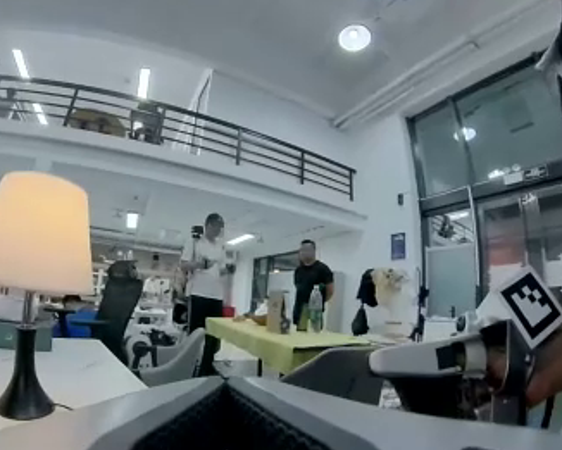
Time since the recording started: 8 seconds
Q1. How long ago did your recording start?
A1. 8 seconds ago

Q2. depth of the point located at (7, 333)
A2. 0.40 m, roughly.

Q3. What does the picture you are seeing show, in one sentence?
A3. It shows two people standing by a covered table in a large, white-walled room with a railed upper level, with a lit lamp in the foreground.

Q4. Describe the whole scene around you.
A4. I am in a bright indoor space with white walls, a high ceiling and an upper level behind a dark railing. Two people stand near a table with a yellow-green cover that has a bottle on it. A lit table lamp is on the left, and a gripper with a black-and-white square marker is on the right.

